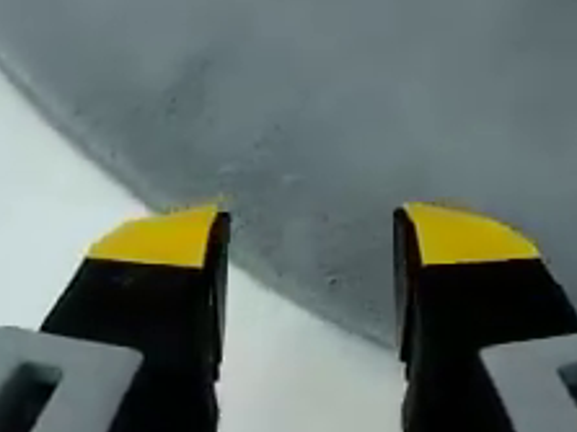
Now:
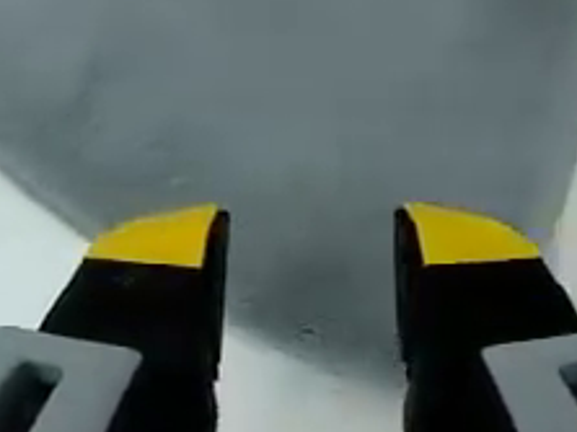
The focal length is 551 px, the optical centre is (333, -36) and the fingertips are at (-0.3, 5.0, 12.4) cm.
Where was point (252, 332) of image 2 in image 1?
[333, 318]
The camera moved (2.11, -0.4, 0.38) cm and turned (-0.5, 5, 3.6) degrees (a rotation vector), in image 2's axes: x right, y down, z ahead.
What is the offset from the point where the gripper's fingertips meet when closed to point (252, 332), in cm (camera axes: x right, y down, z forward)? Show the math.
Match in image 1: (333, 318)
Lens distortion: too large to triangulate
Depth by eye ≈ 14.2 cm
Right of the camera ≈ -2.5 cm
Down from the camera ≈ 11.5 cm
From the fingertips = (right, down, depth) − fingertips = (-2.5, 11.5, 14.2) − (-0.3, 5.0, 12.4) = (-2.2, 6.5, 1.8) cm
Would the fingertips close on that exact spot? no
